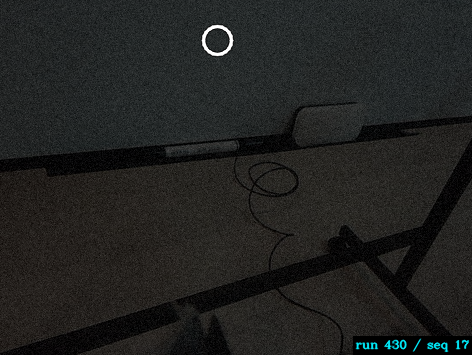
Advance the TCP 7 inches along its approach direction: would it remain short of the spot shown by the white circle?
Yes
